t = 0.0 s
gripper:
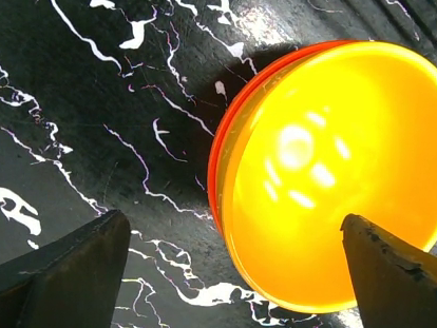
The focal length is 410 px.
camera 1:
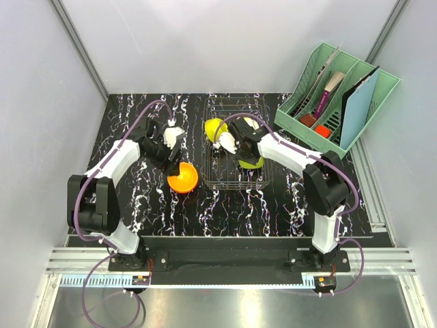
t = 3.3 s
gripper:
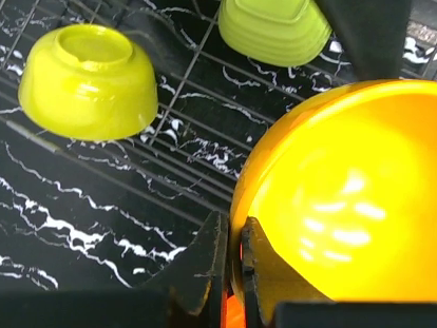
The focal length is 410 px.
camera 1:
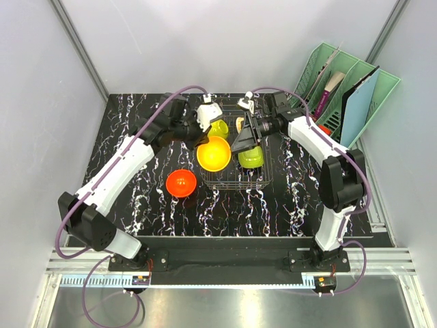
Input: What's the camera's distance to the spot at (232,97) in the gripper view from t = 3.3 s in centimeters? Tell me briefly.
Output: 39.7 cm or so.
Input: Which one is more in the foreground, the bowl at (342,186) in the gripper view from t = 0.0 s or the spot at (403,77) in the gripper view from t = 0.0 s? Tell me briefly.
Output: The spot at (403,77) in the gripper view from t = 0.0 s.
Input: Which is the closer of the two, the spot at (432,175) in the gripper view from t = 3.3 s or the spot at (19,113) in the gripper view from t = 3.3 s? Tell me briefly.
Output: The spot at (432,175) in the gripper view from t = 3.3 s, I think.
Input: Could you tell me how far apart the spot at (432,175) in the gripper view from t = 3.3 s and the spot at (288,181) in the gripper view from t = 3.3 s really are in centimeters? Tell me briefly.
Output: I get 6.1 cm.
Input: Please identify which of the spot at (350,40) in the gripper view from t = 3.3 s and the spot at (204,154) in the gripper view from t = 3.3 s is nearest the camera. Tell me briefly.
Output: It's the spot at (350,40) in the gripper view from t = 3.3 s.
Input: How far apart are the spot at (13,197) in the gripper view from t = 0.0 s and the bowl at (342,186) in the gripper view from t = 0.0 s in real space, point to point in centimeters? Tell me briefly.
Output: I get 16.7 cm.
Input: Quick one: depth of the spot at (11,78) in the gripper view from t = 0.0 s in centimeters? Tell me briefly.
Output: 20.1 cm or so.
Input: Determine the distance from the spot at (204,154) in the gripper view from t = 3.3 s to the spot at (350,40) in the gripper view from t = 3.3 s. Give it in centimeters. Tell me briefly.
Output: I get 24.4 cm.
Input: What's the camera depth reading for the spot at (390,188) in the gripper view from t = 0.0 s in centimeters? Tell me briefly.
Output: The depth is 19.6 cm.
